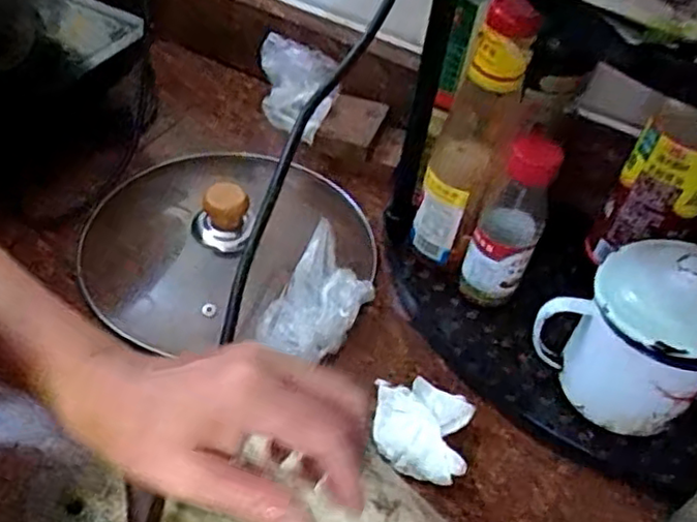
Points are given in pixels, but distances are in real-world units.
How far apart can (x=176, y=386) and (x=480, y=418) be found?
28.3 cm

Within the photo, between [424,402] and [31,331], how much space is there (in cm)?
26.7

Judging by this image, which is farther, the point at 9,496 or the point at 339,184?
the point at 339,184

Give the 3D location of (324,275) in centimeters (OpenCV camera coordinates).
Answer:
(-2.0, 1.3, 52.9)

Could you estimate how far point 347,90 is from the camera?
0.713 metres

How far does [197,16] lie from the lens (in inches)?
29.58

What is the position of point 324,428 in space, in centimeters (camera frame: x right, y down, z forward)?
(-1.0, 6.9, 27.1)

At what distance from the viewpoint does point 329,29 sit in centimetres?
69.8

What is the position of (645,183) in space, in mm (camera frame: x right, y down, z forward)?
(211, -51, 522)

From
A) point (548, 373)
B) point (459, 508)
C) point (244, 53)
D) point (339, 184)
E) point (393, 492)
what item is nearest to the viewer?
point (393, 492)

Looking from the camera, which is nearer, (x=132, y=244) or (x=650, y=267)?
(x=650, y=267)

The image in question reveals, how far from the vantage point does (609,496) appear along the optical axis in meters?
0.450

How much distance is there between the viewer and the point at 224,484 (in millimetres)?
263

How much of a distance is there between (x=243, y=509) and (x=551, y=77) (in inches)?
15.89

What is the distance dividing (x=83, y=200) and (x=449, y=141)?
0.322 meters

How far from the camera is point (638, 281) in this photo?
1.483 ft

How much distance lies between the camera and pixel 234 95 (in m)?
0.762

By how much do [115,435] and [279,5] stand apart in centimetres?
54.8

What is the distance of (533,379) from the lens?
0.522 meters

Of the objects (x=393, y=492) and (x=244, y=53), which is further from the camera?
(x=244, y=53)

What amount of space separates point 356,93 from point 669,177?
1.026 ft

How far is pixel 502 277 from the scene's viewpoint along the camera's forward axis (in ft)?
1.771

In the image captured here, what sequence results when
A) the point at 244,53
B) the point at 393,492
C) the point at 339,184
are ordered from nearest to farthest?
the point at 393,492 → the point at 339,184 → the point at 244,53
